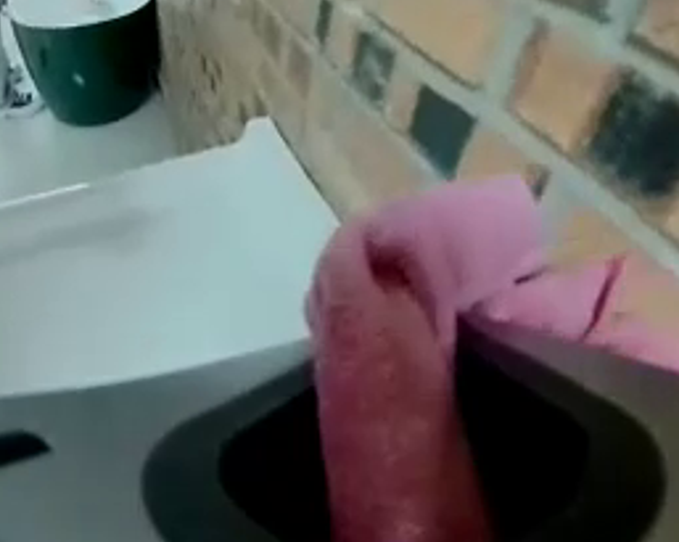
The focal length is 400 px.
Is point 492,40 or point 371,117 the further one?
point 371,117

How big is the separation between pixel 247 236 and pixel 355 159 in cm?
15.1

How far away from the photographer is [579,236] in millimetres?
161

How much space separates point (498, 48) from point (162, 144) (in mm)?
1573

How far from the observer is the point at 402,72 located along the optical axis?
0.215 m

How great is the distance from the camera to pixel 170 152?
4.804 feet

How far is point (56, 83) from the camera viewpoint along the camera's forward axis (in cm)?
127.8

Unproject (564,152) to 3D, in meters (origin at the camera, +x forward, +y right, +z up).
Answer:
(0.147, 0.095, 0.045)

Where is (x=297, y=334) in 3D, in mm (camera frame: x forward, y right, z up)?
(357, -35, -54)

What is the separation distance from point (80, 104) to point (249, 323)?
59.65 inches

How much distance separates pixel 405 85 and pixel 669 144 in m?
0.155

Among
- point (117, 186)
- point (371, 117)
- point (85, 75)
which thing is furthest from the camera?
point (85, 75)

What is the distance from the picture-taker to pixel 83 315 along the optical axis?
1.194 ft

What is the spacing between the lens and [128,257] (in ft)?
1.296

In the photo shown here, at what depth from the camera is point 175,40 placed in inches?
39.90

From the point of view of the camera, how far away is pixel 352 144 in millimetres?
305

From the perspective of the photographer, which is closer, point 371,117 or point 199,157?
point 371,117

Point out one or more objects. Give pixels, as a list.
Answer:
- pink cloth [392, 464]
